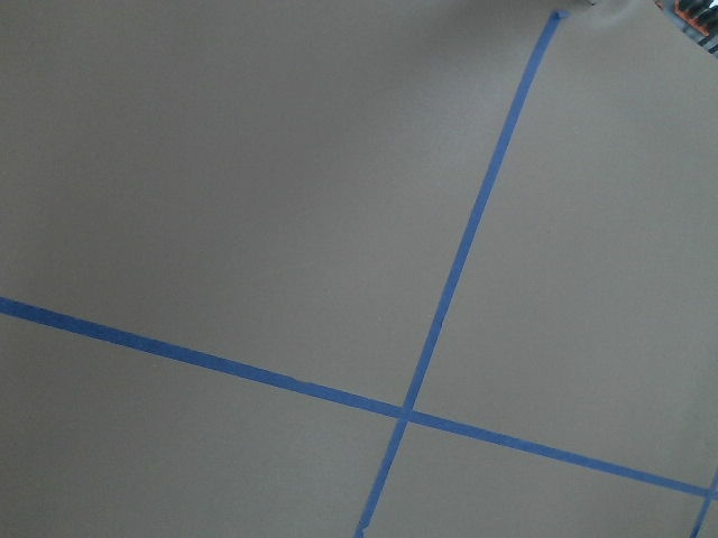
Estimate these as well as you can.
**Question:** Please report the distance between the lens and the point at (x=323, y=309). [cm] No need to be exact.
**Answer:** 39 cm

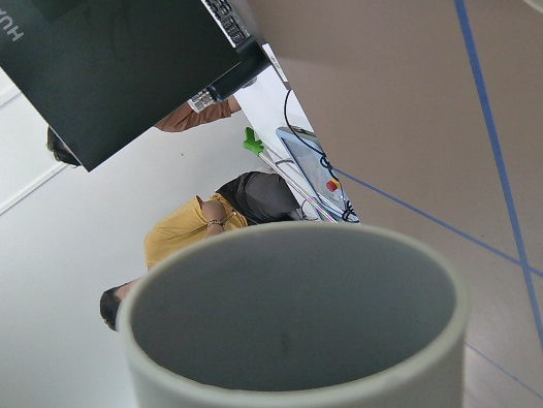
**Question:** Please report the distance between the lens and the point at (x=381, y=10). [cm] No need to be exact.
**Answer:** 48 cm

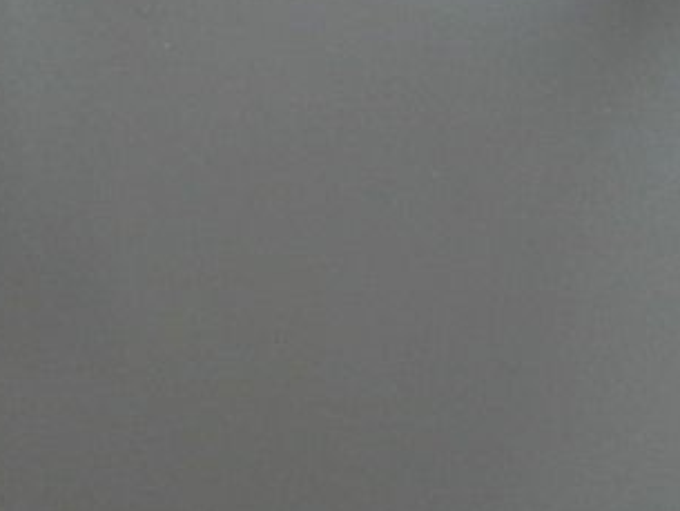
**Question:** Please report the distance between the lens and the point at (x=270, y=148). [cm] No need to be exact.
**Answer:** 39 cm

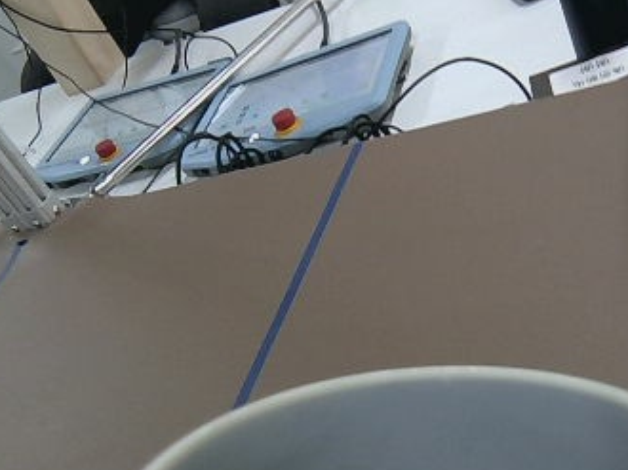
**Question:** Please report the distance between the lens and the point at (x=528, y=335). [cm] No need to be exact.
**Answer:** 53 cm

